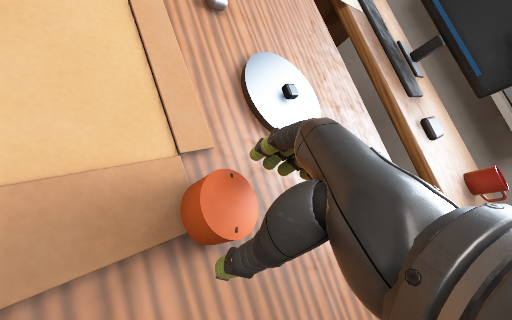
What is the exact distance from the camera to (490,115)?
1738mm

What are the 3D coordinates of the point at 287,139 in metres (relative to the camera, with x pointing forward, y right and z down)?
(0.159, 0.022, -0.015)

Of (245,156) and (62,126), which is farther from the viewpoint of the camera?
(245,156)

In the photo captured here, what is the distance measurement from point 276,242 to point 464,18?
4.355ft

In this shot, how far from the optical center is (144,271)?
0.183 metres

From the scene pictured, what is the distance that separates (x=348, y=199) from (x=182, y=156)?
19.2 centimetres

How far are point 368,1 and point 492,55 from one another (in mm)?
530

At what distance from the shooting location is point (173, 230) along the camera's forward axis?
7.83 inches

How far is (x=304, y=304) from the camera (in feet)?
0.848

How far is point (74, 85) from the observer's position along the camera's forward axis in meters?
0.197

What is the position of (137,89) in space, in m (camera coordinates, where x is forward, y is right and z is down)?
(0.229, -0.121, -0.072)

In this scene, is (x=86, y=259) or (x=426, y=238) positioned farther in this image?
(x=86, y=259)

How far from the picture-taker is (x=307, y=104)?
0.386 m

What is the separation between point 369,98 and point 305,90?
2.334 metres

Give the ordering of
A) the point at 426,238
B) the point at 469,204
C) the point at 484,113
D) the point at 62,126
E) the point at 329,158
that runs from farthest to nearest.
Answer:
the point at 484,113, the point at 469,204, the point at 62,126, the point at 329,158, the point at 426,238

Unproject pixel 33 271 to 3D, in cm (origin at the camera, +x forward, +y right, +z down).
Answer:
(14.3, -14.3, 7.2)

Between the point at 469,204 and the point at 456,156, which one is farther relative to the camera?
the point at 456,156

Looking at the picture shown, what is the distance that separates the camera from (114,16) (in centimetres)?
24.3

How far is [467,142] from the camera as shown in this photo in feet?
6.116

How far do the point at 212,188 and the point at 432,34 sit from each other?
8.385 ft

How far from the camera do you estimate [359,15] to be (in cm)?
88.1

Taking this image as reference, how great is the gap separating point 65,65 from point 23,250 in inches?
6.05

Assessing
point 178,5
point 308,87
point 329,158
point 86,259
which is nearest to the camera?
point 329,158
